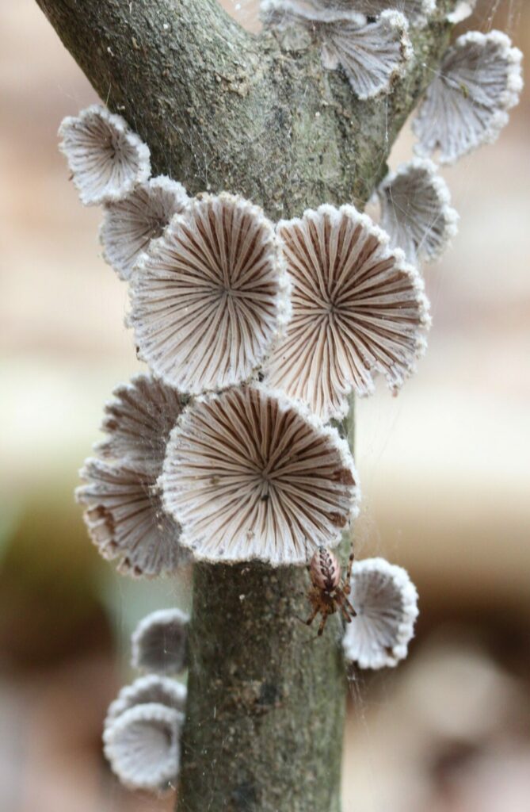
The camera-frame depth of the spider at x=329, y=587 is 0.11 m.
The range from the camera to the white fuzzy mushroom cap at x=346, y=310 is 0.10 m.
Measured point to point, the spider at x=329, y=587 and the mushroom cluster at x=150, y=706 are 0.03 m apart.
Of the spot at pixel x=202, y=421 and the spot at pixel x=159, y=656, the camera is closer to the spot at pixel x=202, y=421.
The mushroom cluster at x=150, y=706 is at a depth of 0.13 m.
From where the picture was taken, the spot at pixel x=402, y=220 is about 0.12 m away.
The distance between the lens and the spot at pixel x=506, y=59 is 0.12 m.
